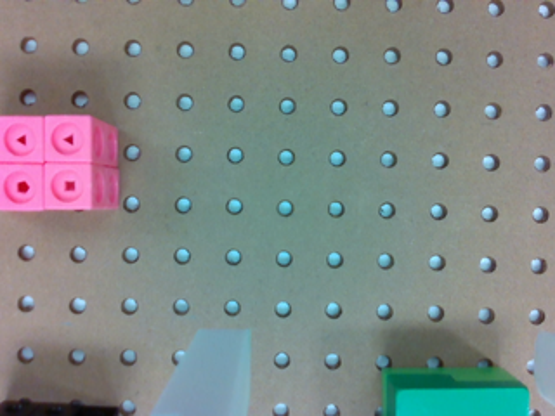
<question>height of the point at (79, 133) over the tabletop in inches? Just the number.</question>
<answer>1.4</answer>
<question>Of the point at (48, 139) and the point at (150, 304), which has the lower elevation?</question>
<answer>point at (150, 304)</answer>
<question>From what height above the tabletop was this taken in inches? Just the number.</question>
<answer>10.4</answer>
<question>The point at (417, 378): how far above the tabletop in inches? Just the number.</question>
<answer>0.7</answer>
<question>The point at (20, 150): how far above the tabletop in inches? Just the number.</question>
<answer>1.3</answer>
